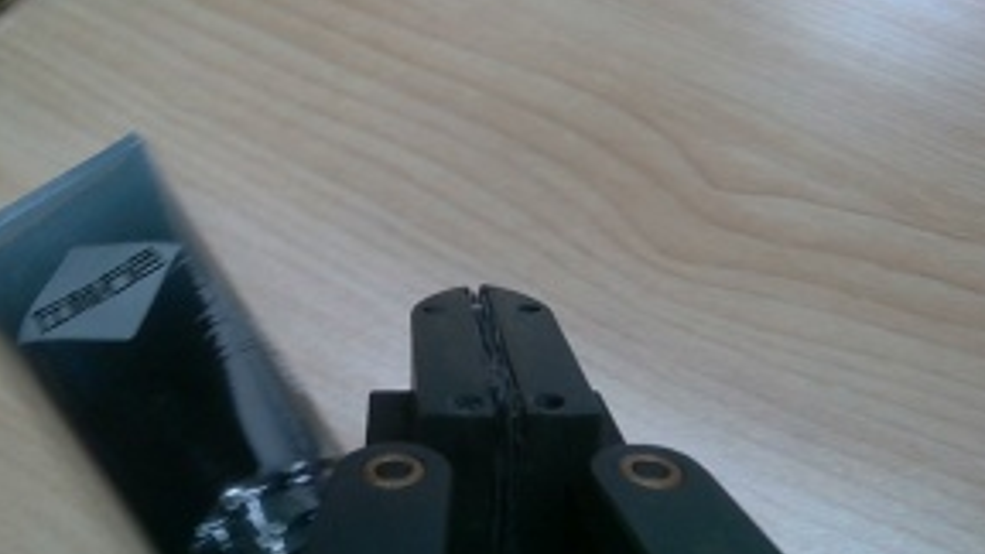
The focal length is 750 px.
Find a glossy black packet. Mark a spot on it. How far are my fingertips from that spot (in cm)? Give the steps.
Where the fingertips would meet: pixel (471, 350), depth ~ 11.2 cm
Glossy black packet: pixel (213, 418), depth ~ 16.4 cm
Ahead = object depth - fingertip depth = 16.4 - 11.2 = 5.2 cm
Right of the fingertips ~ -5.3 cm
Down from the fingertips ~ 1.8 cm
Total distance = sqrt(ahead**2 + right**2 + down**2) = sqrt(5.2**2 + (-5.3)**2 + 1.8**2) = 7.6 cm
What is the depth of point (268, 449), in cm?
16.1
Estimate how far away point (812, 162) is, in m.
0.192
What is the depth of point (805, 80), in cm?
20.4
